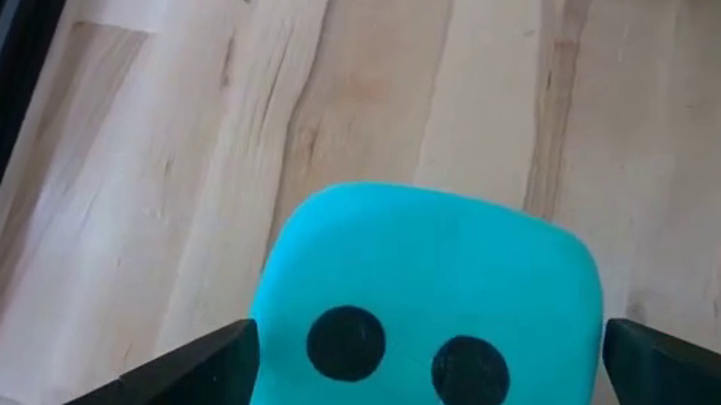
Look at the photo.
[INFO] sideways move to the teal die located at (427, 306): Left 0.2cm.
